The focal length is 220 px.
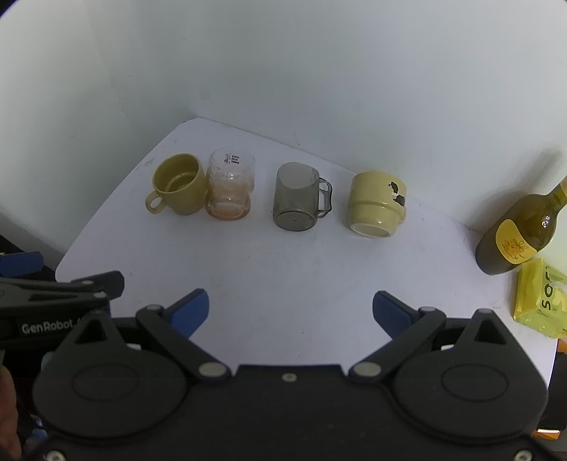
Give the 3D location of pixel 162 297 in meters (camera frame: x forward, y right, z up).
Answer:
(0.291, -0.191, -0.097)

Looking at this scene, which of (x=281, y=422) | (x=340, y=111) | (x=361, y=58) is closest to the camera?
(x=281, y=422)

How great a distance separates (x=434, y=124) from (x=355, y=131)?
5.36 inches

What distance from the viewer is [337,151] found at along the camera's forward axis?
0.382m

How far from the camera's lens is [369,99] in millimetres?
265

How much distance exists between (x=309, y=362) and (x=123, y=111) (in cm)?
76.7

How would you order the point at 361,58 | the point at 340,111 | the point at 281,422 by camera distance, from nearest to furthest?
1. the point at 281,422
2. the point at 361,58
3. the point at 340,111

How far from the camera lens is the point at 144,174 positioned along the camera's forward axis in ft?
1.327

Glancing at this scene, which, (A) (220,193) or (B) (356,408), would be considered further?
(A) (220,193)

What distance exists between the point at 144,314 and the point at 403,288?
34.6cm

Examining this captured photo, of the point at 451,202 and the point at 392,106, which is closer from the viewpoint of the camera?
the point at 392,106

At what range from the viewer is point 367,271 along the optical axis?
0.320m

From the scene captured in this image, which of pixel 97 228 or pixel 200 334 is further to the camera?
pixel 97 228

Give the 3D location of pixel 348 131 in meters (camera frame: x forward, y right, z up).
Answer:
(0.331, 0.107, 0.176)

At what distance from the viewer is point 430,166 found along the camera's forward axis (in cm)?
30.5

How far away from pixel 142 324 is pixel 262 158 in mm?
393

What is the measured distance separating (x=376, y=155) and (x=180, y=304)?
374mm

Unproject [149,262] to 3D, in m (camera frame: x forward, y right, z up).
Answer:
(0.316, -0.229, -0.046)

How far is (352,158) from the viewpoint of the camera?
1.249 feet

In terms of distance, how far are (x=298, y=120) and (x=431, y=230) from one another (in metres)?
0.326

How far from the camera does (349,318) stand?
0.287 meters

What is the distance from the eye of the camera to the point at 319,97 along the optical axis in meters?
0.297

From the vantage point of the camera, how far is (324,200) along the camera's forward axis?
1.213 feet
